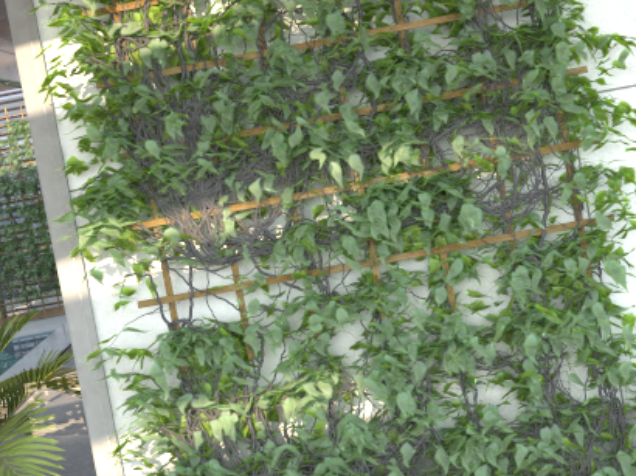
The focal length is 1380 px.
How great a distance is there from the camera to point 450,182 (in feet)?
13.0

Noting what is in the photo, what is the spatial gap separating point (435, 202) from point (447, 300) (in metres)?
0.29

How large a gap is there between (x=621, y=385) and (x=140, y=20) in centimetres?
170

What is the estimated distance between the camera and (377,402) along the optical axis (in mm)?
4158

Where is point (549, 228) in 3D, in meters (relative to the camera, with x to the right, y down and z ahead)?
(0.66, -0.03, 3.98)

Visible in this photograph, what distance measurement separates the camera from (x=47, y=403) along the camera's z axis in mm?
4167

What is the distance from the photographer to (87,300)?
4102mm

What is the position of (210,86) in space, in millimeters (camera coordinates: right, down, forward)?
(-310, -437, 3933)

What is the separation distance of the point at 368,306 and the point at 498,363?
0.49m

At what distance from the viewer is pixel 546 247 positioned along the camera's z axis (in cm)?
398

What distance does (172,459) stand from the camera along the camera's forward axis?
4073 millimetres

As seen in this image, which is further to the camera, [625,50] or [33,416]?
[33,416]

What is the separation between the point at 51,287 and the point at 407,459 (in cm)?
117

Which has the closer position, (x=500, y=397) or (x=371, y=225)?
(x=371, y=225)

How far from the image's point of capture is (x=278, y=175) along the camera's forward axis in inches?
156

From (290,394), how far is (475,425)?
540mm

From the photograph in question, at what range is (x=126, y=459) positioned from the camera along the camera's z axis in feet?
13.3

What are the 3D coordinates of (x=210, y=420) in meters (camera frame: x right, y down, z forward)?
(-0.31, 0.53, 3.99)

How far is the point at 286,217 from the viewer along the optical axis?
392 centimetres

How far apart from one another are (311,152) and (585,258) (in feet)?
2.79
